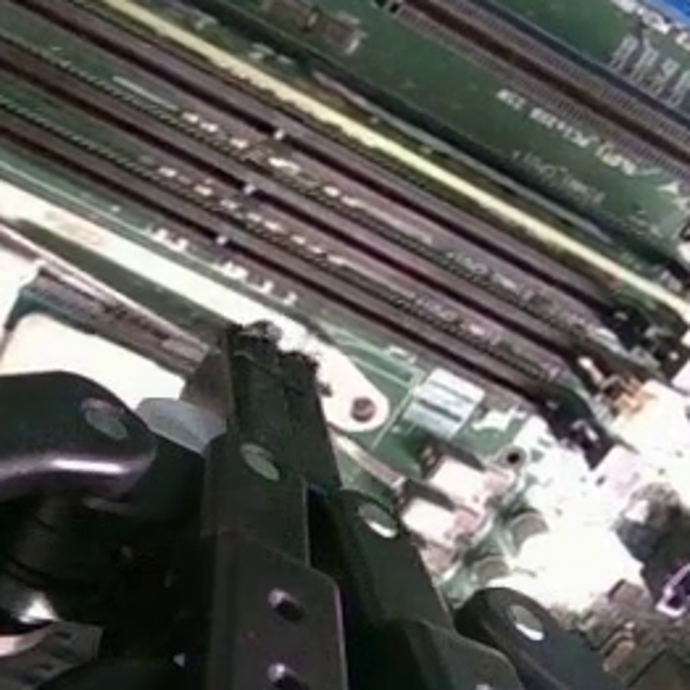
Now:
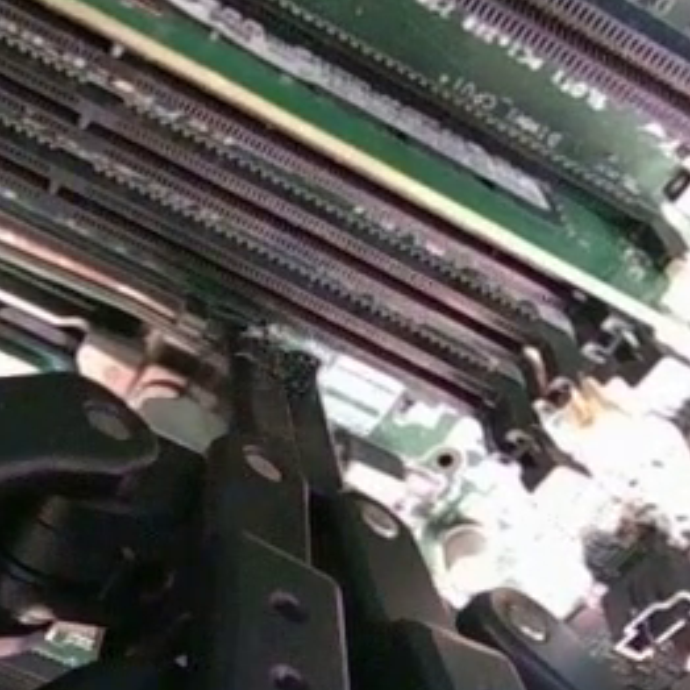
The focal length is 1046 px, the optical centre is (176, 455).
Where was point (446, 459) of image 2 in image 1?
[514, 457]
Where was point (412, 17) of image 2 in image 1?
[494, 109]
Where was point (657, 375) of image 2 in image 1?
[687, 371]
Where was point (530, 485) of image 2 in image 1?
[593, 464]
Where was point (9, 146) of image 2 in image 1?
[187, 207]
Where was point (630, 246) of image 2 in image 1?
[660, 273]
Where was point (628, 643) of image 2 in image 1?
[667, 602]
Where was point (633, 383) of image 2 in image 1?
[671, 374]
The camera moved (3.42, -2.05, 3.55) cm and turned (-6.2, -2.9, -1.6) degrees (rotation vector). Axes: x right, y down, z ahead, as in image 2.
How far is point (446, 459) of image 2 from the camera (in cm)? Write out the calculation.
Match in image 1: (514, 457)
Lens distortion: small
Without the rotation = (514, 457) rotated by (6.2, 2.9, 1.6) degrees = (577, 353)
Disparity in x = 577 − 446 = 131 px
Pixels from centre = 577 − 176 = 401 px
Depth = (focal length × move right − pixels from centre × move ahead) ÷ disparity = (1046 × 3.42 − 401 × 3.55) ÷ 131 = (3577.32 − 1423.55) ÷ 131 = 2153.77 ÷ 131 = 16.4 cm
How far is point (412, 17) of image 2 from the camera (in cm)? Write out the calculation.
Match in image 1: (494, 109)
Lens distortion: small
Without the rotation = (494, 109) rotated by (6.2, 2.9, 1.6) degrees = (580, -19)
Disparity in x = 580 − 412 = 168 px
Pixels from centre = 580 − 176 = 404 px
Depth = (focal length × move right − pixels from centre × move ahead) ÷ disparity = (1046 × 3.42 − 404 × 3.55) ÷ 168 = (3577.32 − 1434.2) ÷ 168 = 2143.12 ÷ 168 = 12.8 cm
